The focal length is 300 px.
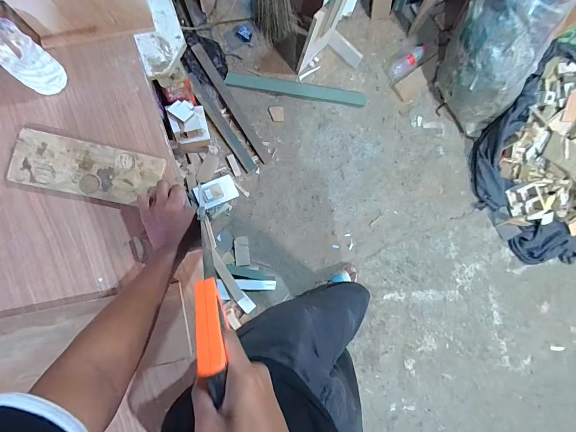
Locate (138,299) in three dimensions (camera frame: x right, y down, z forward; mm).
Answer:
(-182, 102, 366)

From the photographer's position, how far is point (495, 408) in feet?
4.555

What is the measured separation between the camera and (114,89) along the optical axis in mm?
561

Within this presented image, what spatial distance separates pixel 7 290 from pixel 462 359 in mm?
1650

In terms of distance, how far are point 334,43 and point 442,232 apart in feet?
3.246

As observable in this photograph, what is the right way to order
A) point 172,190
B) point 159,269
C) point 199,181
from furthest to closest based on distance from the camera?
point 199,181 → point 172,190 → point 159,269

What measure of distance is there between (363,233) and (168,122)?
93.9 centimetres

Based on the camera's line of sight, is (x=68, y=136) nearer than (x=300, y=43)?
Yes

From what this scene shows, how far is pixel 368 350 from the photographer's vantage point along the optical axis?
1.325 metres

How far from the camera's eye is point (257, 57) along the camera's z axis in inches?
53.76

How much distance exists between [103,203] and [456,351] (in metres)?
1.541

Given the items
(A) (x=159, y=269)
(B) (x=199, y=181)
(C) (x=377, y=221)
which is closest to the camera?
(A) (x=159, y=269)

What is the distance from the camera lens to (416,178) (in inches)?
55.96

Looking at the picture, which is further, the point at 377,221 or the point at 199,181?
the point at 377,221

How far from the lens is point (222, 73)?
131.2 centimetres

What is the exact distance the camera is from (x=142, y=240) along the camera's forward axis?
0.536m

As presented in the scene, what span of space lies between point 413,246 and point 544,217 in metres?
0.656

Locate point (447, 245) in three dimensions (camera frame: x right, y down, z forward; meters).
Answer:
(0.742, 0.135, 1.399)

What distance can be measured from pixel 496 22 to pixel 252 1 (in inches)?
37.52

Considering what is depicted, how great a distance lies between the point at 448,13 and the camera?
4.487 feet

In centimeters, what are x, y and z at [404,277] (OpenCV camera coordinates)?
(52.9, 28.0, 136.1)

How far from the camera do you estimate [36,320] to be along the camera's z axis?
498 millimetres

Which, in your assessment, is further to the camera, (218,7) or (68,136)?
(218,7)
